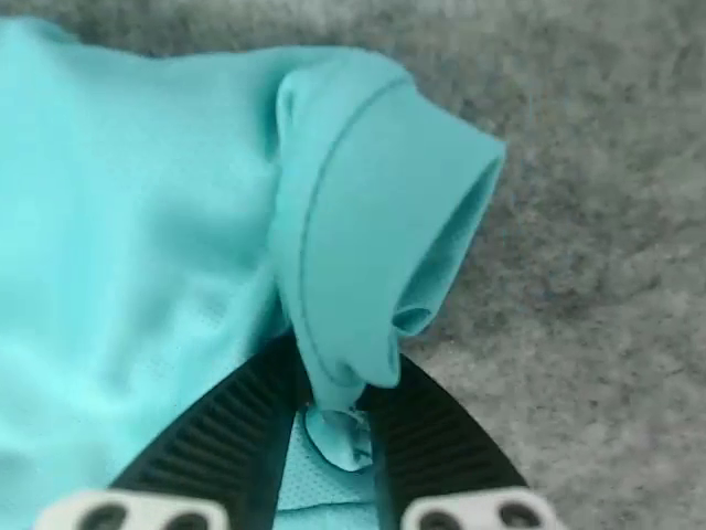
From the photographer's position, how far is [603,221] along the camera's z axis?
0.10 metres

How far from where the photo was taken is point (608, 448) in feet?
0.42

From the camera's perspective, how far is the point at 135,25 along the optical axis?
8.8 centimetres

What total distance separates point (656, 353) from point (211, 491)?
0.10m

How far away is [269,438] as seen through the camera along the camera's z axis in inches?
3.70

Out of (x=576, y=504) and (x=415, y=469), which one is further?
(x=576, y=504)

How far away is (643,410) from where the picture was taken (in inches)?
4.78

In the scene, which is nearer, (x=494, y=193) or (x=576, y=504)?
(x=494, y=193)

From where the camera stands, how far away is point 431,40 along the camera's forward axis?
87 mm

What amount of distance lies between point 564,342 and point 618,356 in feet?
0.04

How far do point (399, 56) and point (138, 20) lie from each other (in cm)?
4.6

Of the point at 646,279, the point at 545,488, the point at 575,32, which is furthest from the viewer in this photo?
the point at 545,488

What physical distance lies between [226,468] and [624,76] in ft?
0.32

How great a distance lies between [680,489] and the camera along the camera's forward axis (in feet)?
0.44

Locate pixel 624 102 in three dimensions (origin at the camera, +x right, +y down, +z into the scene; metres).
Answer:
(0.047, -0.029, 0.090)

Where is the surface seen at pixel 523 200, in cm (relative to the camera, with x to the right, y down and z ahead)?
(3.2, -1.3, 9.9)

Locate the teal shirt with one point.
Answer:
(364, 233)

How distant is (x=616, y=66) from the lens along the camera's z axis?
3.45 inches
